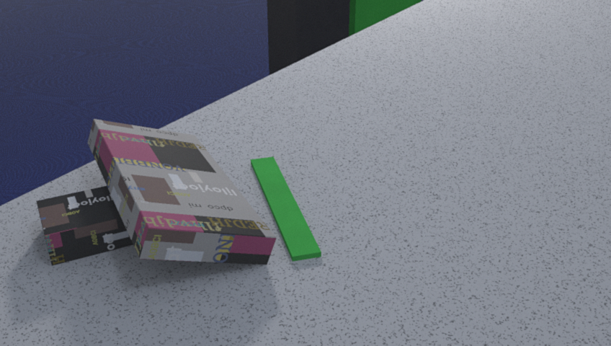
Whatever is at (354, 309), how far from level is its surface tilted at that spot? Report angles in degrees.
0°.
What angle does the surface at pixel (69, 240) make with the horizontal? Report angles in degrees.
90°.
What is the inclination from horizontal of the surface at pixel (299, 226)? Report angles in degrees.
0°.
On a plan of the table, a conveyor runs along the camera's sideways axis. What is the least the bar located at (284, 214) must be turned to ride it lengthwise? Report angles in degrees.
75°.
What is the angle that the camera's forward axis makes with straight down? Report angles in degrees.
61°.
